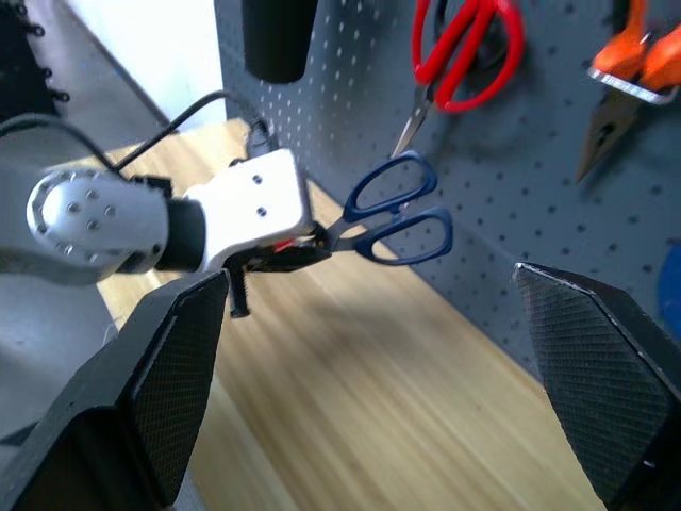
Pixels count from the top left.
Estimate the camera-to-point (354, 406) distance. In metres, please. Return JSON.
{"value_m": 0.365}

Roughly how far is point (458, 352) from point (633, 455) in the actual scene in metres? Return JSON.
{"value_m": 0.357}

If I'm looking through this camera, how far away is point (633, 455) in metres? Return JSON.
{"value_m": 0.064}

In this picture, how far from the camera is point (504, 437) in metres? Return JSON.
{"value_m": 0.352}

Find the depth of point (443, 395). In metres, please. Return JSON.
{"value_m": 0.376}

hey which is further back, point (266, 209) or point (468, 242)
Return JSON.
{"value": "point (468, 242)"}

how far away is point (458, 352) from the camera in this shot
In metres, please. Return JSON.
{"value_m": 0.407}

